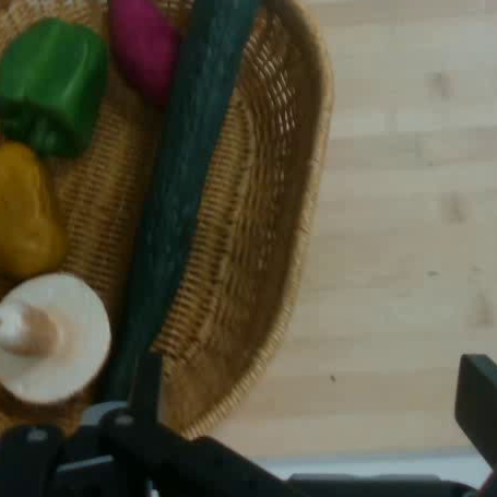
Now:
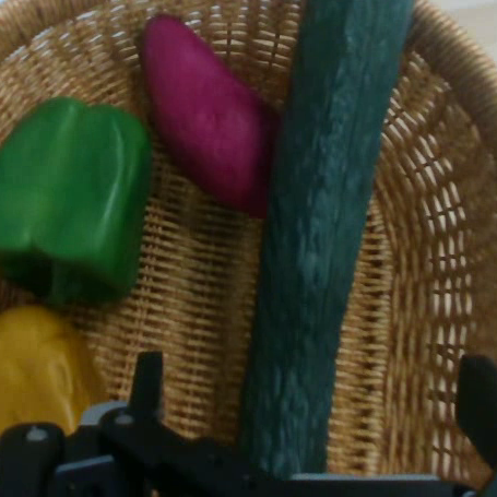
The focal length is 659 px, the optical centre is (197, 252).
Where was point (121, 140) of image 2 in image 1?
[87, 45]
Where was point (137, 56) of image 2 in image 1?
[107, 7]
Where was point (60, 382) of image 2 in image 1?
[32, 181]
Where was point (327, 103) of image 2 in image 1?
[207, 25]
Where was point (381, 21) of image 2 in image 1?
out of view
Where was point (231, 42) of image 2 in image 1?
[168, 2]
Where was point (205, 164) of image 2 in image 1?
[140, 70]
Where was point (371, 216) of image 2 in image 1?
[247, 122]
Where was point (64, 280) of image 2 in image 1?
[42, 129]
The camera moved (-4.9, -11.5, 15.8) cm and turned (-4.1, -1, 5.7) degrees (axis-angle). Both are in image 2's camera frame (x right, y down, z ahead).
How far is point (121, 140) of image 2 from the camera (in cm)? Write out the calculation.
Match in image 1: (87, 45)
Lens distortion: small
With the camera's turn undone = (87, 45) rotated by (4.1, 1, -5.7) degrees = (73, 5)
Disparity in y = 5 - 140 = -135 px
Pixels from centre = 5 - 252 = -247 px
Depth = (focal length * move down - pixels from centre * move ahead) / disparity = (659 * (-11.5) - (-247) * 15.8) / (-135) = (-7578.5 - (-3902.6)) / (-135) = -3675.9 / (-135) = 27.2 cm
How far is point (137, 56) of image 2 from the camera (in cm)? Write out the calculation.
Match in image 1: (107, 7)
Lens distortion: small
With the camera's turn undone = (107, 7) rotated by (4.1, 1, -5.7) degrees = (89, -37)
Disparity in y = -37 - 56 = -93 px
Pixels from centre = -37 - 252 = -289 px
Depth = (focal length * move down - pixels from centre * move ahead) / disparity = (659 * (-11.5) - (-289) * 15.8) / (-93) = (-7578.5 - (-4566.2)) / (-93) = -3012.3 / (-93) = 32.4 cm
